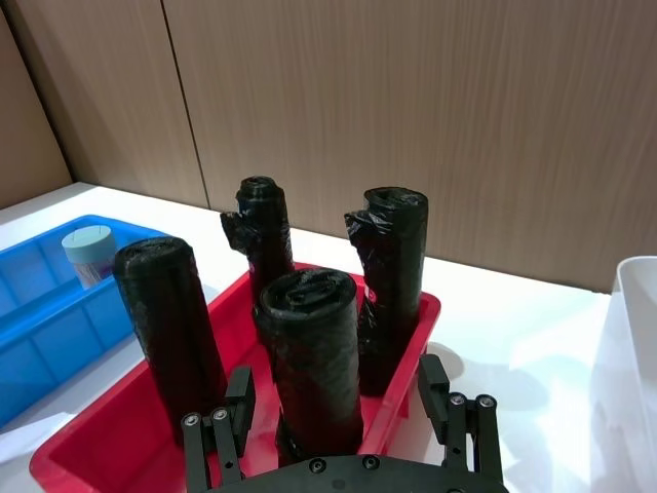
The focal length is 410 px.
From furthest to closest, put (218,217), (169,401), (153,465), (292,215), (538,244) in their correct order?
(218,217)
(292,215)
(538,244)
(153,465)
(169,401)

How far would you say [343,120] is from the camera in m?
0.491

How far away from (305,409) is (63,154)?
0.868 m

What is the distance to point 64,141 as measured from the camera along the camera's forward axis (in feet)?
2.692

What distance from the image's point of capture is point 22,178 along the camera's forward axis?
2.530 ft

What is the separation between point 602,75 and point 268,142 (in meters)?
0.386

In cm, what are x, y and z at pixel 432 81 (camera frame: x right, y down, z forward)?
(11.1, -17.2, 41.9)

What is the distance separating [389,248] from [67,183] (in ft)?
2.724

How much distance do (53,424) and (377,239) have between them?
12.11 inches

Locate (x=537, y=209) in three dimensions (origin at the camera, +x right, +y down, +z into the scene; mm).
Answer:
(224, -41, 427)

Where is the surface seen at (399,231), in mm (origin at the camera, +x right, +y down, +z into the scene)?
(48, -10, 264)

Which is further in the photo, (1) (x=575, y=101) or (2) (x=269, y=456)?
(1) (x=575, y=101)

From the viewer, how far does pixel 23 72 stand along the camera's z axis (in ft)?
2.437

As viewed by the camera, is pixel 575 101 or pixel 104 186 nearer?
pixel 575 101

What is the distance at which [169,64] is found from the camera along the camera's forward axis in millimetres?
586

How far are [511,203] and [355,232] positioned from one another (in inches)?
9.51

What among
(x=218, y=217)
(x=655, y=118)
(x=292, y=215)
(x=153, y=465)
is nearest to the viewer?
(x=153, y=465)

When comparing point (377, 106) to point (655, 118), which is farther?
point (377, 106)

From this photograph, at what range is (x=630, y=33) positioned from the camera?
12.81 inches

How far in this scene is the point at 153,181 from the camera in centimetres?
73.4

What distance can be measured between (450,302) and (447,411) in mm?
320

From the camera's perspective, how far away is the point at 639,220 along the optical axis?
0.385m

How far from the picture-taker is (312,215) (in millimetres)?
588
